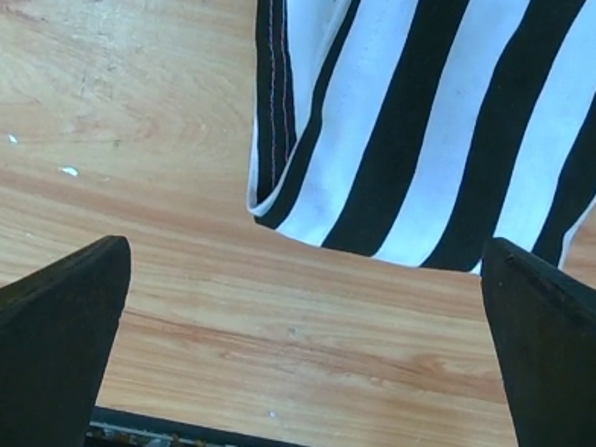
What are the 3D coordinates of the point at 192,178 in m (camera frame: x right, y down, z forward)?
(-0.045, -0.019, 0.254)

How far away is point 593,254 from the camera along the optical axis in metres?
0.264

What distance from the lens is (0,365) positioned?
96 mm

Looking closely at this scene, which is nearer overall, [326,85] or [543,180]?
[326,85]

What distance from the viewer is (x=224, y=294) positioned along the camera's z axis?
11.21 inches

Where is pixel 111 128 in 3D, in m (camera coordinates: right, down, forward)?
(-0.076, -0.039, 0.244)

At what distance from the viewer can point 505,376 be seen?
0.131m

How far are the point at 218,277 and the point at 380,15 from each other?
0.490 feet

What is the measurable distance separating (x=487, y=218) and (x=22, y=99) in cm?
18.9

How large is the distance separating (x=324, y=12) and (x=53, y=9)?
105 millimetres

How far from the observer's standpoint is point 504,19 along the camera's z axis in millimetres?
186

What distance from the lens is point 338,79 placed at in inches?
7.38

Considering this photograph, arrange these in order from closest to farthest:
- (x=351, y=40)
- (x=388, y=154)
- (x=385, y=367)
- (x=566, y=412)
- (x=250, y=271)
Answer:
(x=566, y=412) < (x=351, y=40) < (x=388, y=154) < (x=250, y=271) < (x=385, y=367)

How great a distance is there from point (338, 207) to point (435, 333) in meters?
0.108

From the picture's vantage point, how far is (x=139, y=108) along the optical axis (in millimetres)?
239

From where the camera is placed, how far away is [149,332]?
298mm

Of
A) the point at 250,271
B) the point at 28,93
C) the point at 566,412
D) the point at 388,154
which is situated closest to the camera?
the point at 566,412

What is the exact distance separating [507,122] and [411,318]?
0.389 ft

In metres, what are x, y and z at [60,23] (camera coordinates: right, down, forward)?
(-0.091, -0.076, 0.223)

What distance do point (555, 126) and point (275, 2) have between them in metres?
0.109

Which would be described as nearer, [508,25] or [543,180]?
[508,25]

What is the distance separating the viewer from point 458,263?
0.226m

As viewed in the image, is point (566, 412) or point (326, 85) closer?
point (566, 412)
